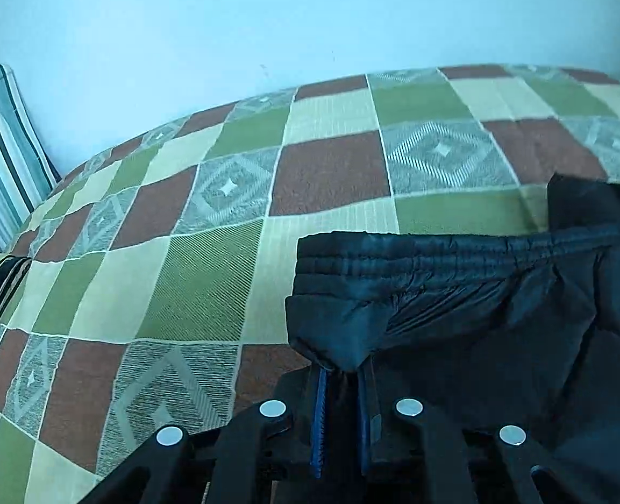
1. Do you think the patchwork-checked bedspread near (213, 270) or the plain pale wall near (342, 7) is closer to the camera?
The patchwork-checked bedspread.
2. Do you think point (498, 58) or point (340, 195) is closer to the camera?
Point (340, 195).
3. Do you think point (556, 185) or point (208, 263) is closer to the camera?
Point (556, 185).
4. Do you think point (327, 51) or point (408, 121) is closer to the camera?
Point (408, 121).
5. Find the distance between point (556, 185) and the patchwork-checked bedspread near (213, 270). Spell it out.
Twenty-five centimetres.
6. Please estimate how far the plain pale wall near (342, 7) lies from point (498, 58). Spell it out.
Twenty-three centimetres.
